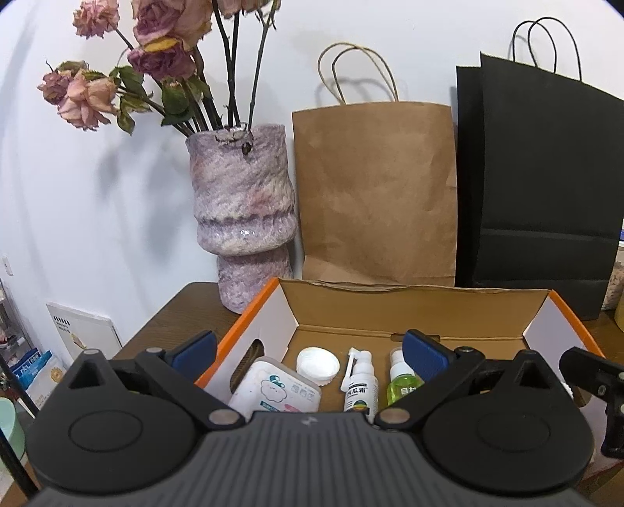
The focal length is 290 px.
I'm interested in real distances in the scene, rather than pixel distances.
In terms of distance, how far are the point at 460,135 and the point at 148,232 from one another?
0.56m

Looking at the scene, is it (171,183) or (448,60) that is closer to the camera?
(448,60)

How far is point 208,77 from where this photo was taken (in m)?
0.38

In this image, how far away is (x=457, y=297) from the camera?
288mm

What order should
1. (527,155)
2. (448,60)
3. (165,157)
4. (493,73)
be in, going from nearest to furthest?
(493,73) < (527,155) < (448,60) < (165,157)

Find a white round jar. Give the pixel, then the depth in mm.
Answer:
[318,365], 265 mm

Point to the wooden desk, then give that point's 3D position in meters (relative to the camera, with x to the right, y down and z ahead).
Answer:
[187,308], at (-0.189, 0.074, 0.417)

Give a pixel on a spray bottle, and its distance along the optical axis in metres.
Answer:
(361, 386), 0.227 metres

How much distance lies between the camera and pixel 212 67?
1.203 ft

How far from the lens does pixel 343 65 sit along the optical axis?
1.116 ft

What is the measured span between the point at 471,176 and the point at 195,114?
0.34m

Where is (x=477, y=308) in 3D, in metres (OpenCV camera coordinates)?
(0.187, 0.054, 0.286)

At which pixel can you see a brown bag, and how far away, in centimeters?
(374,191), 34.2 centimeters

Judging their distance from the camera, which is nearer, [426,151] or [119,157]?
[426,151]

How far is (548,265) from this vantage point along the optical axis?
0.28 metres

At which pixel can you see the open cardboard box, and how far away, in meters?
(410,312), 0.311 meters

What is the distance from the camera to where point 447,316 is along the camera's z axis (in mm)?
300

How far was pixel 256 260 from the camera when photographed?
14.33 inches

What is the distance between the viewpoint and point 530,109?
0.22 m

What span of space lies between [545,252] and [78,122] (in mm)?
556

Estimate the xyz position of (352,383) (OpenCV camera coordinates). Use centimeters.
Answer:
(3.6, 10.6, 23.3)

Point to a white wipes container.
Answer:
(277,386)

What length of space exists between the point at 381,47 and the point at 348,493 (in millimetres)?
448
